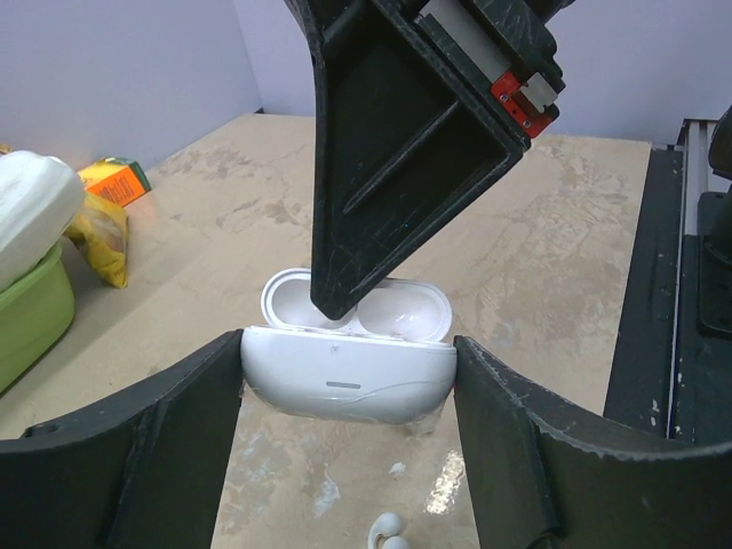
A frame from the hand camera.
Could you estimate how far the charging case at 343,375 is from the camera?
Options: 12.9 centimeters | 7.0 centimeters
12.9 centimeters
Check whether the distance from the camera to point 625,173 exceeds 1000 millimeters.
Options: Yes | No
No
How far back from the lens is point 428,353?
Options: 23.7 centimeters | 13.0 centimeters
13.0 centimeters
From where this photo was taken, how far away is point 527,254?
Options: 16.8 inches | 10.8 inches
16.8 inches
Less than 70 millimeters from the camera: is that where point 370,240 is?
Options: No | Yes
No
